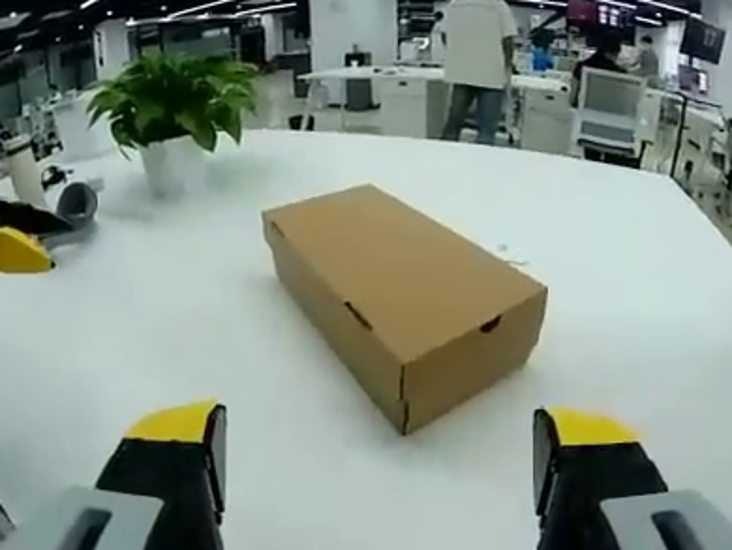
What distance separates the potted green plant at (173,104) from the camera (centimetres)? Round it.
Depth: 64 cm.

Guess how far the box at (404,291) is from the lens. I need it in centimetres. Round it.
32 cm.

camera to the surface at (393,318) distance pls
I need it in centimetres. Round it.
I'd say 29 cm.

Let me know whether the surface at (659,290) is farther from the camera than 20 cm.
Yes

